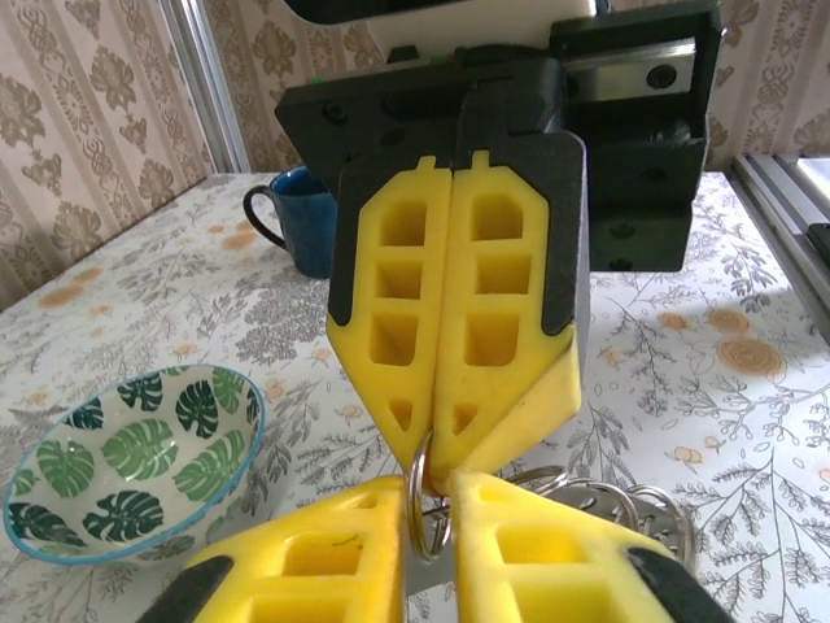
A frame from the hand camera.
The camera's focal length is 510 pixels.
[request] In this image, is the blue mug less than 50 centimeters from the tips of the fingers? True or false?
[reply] true
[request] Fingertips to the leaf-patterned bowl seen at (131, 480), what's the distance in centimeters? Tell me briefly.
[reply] Distance is 26.4 centimeters.
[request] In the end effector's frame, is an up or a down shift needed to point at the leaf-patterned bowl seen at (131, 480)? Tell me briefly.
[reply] Shift down.
